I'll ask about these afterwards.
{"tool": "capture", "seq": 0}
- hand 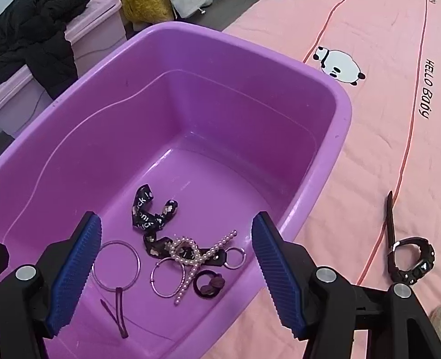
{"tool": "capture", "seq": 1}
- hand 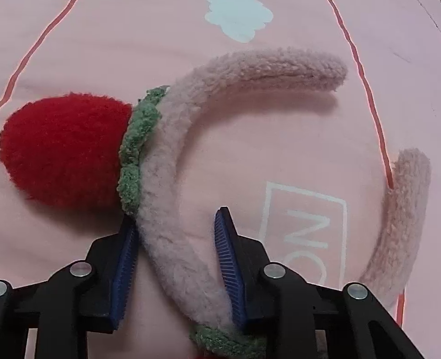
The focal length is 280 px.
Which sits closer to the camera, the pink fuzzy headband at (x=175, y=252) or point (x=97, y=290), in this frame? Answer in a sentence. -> Looking at the pink fuzzy headband at (x=175, y=252) and point (x=97, y=290), the camera sits closer to point (x=97, y=290).
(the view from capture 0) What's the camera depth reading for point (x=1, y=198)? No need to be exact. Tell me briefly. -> The scene depth at point (x=1, y=198) is 0.23 m.
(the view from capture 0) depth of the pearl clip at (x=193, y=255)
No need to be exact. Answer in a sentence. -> In camera coordinates, the pearl clip at (x=193, y=255) has a depth of 0.33 m.
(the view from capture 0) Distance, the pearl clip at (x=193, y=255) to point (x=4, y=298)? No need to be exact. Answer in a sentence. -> The 3D distance between the pearl clip at (x=193, y=255) and point (x=4, y=298) comes to 0.28 m.
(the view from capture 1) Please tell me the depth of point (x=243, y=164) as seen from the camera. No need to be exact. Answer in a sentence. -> Seen from the camera, point (x=243, y=164) lies at a depth of 0.14 m.
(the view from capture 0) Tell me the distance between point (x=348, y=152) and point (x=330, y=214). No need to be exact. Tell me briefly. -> The straight-line distance between point (x=348, y=152) and point (x=330, y=214) is 0.11 m.
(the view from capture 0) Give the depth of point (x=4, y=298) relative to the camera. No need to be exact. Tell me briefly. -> Along the camera's viewing axis, point (x=4, y=298) is 0.06 m out.
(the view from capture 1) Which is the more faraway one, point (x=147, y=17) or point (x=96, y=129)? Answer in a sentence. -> Of the two, point (x=147, y=17) and point (x=96, y=129), the farther is point (x=147, y=17).
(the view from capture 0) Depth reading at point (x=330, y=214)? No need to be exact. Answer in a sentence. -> From where the picture was taken, point (x=330, y=214) is about 0.37 m away.
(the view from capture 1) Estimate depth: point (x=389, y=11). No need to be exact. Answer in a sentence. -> Judging by eye, point (x=389, y=11) is 0.28 m from the camera.
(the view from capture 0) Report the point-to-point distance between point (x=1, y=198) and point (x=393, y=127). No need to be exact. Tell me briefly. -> As the crow flies, point (x=1, y=198) to point (x=393, y=127) is 0.58 m.
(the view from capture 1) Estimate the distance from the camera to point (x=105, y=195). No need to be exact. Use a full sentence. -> The distance from the camera to point (x=105, y=195) comes out to 0.10 m.
